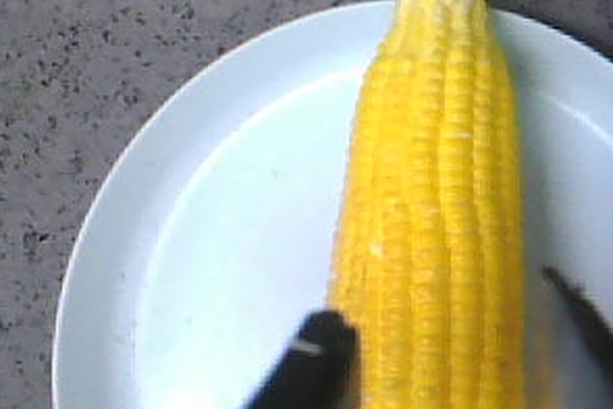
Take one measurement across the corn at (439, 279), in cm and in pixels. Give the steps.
Real size: about 4.5 cm
Opposite edges: (333, 279), (522, 279)
Size in the image = 522 - 333 = 189 px
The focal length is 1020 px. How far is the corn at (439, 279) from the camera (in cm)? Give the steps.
Distance = focal length * real size / size in the image = 1020 * 4.5 / 189 = 24.3 cm
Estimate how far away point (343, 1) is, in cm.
29.8
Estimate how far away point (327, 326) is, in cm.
10.8
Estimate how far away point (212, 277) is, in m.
0.28
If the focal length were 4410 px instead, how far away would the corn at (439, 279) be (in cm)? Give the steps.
Distance = focal length * real size / size in the image = 4410 * 4.5 / 189 = 105.0 cm
